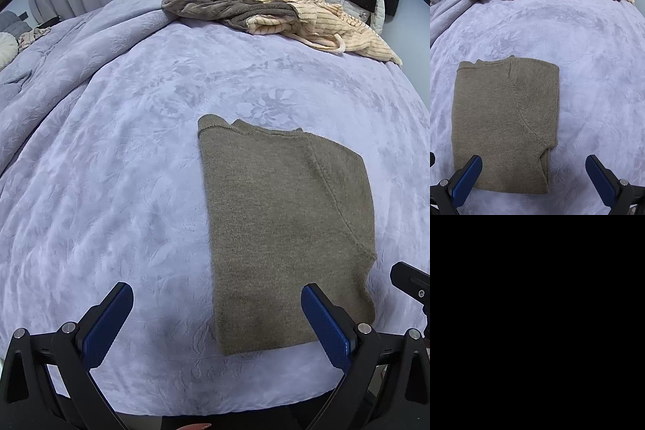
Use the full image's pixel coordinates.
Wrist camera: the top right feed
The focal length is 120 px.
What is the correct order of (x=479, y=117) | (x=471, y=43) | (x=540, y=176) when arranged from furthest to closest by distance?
(x=471, y=43) → (x=479, y=117) → (x=540, y=176)

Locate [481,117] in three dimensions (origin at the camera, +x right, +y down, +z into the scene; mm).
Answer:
(-103, 16, 211)

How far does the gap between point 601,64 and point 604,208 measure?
1.110 ft

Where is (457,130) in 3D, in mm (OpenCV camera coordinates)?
(-159, 42, 204)

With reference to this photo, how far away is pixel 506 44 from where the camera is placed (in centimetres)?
29.7

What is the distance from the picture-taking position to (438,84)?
0.289 meters

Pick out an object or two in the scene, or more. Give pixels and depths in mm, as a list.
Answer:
- olive-brown knit garment [505,124]: 207 mm
- lavender blanket [606,84]: 253 mm

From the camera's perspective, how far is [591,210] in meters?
0.175

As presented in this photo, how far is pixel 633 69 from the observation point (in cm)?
25.3

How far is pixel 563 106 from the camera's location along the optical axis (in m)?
0.241

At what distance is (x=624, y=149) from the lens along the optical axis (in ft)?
0.665

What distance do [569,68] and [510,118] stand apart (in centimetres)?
17.1

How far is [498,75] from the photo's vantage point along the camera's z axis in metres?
0.241

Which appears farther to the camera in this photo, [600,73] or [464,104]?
[600,73]

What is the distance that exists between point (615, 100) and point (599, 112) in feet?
0.181

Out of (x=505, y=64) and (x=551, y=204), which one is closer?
(x=551, y=204)

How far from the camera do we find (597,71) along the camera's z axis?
263 millimetres

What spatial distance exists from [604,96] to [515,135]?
0.671 feet
